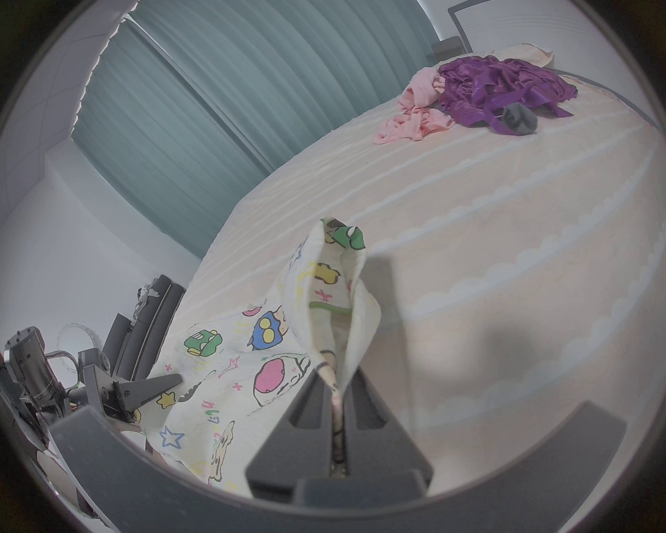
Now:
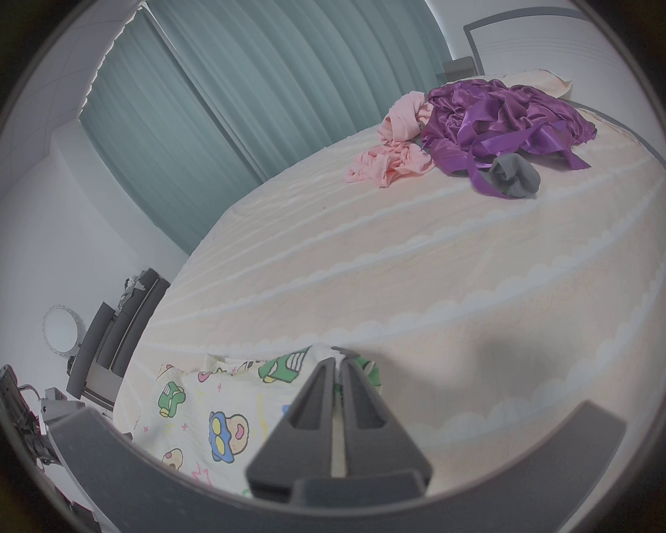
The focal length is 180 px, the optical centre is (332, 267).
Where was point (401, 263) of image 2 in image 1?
[461, 175]
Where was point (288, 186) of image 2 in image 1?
[310, 163]
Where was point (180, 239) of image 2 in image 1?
[190, 244]
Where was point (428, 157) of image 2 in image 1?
[448, 117]
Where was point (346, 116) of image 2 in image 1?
[346, 102]
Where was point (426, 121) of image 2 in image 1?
[441, 90]
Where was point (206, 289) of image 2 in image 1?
[251, 256]
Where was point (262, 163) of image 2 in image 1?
[267, 155]
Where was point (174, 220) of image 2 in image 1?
[182, 224]
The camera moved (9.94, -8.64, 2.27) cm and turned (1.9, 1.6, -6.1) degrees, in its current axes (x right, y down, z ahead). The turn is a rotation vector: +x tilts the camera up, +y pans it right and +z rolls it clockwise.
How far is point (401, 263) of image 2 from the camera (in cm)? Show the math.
Same point in image 1: (461, 175)
Lens distortion: too large to triangulate
Depth by eye ~ 16.3 cm
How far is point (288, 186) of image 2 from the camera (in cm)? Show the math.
Same point in image 1: (310, 163)
Lens distortion: too large to triangulate
Depth by eye ~ 61.3 cm
